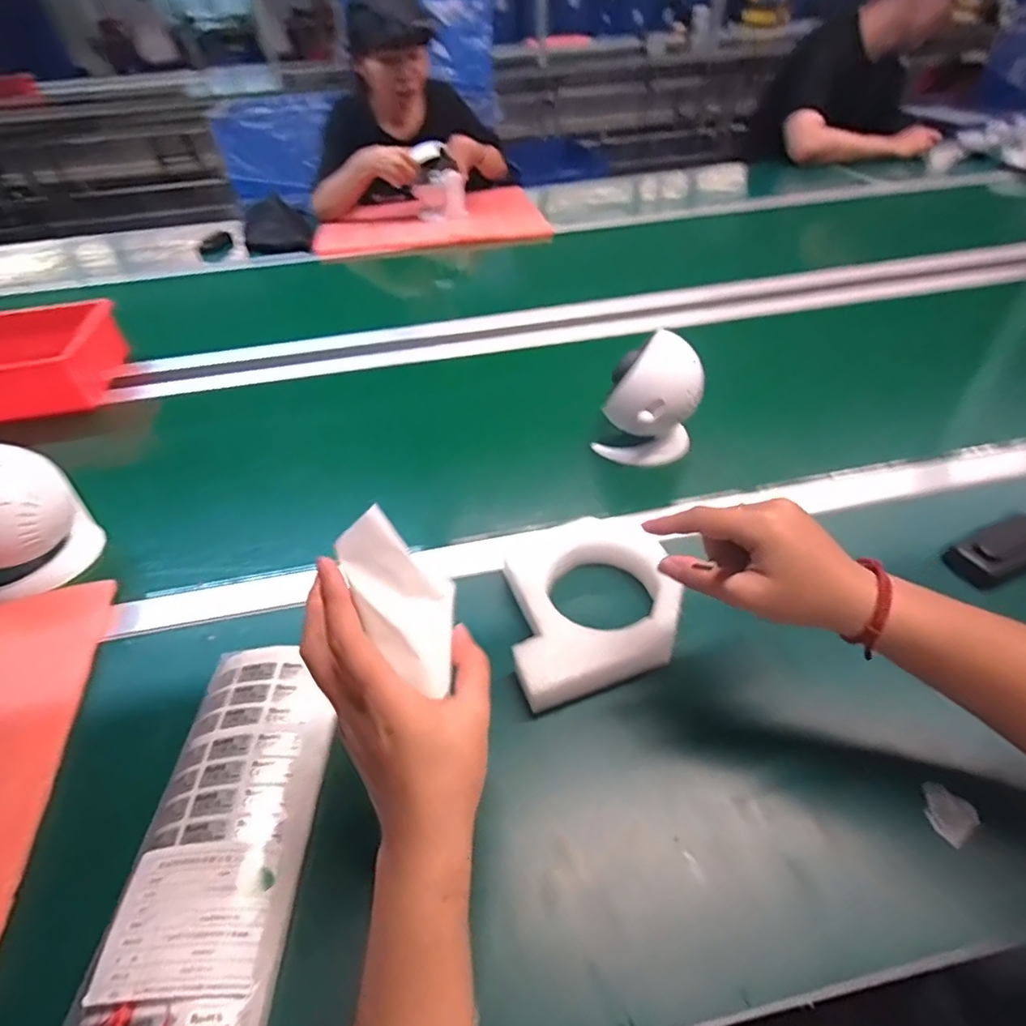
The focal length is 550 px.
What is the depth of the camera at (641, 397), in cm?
63.4
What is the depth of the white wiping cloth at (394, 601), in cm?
31.3
